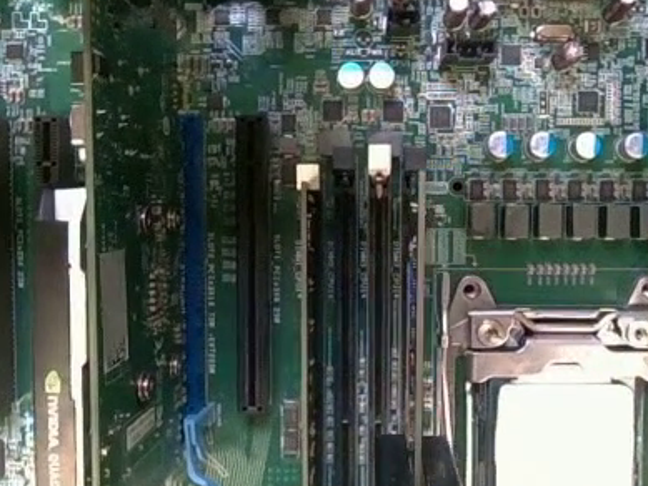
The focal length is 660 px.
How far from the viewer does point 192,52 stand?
0.207m

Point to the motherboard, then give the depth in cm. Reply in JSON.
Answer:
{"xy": [547, 99], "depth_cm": 20.0}

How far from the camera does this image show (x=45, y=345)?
140 mm

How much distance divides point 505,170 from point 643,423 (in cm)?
9.0

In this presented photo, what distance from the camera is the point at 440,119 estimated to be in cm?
20.2

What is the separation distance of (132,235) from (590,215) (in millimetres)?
131

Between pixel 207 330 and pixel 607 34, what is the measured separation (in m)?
0.155

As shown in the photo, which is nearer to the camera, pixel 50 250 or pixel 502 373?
pixel 50 250

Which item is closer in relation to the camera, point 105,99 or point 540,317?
point 105,99

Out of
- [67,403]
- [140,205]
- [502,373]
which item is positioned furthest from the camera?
[502,373]

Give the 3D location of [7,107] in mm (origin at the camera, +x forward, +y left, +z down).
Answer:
(211, 99, -42)

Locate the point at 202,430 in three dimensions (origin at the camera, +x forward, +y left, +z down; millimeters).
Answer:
(205, 38, 58)

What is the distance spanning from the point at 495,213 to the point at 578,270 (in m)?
0.032

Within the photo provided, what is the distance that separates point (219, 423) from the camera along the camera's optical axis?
8.21 inches

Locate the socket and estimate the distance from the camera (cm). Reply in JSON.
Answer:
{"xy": [563, 398], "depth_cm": 19.6}

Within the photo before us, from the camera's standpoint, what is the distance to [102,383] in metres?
0.140

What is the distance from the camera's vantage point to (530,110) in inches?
7.91

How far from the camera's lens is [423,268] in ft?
0.667

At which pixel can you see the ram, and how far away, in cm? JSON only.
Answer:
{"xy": [418, 348], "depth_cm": 19.9}

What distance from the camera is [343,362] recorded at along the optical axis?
202 mm
